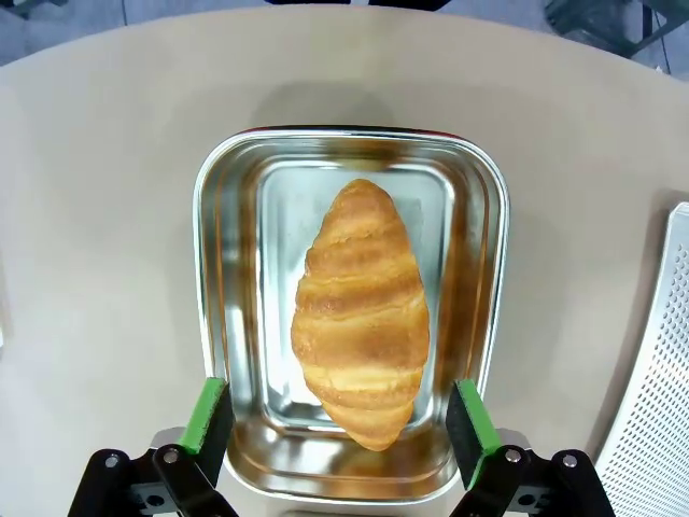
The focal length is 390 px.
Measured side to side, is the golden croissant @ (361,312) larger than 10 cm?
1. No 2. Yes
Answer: 1
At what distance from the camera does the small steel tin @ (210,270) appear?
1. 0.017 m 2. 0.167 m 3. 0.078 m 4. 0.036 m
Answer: 2
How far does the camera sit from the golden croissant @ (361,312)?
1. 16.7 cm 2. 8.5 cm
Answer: 1
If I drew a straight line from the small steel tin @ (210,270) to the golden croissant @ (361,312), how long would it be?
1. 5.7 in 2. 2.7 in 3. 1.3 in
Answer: 2
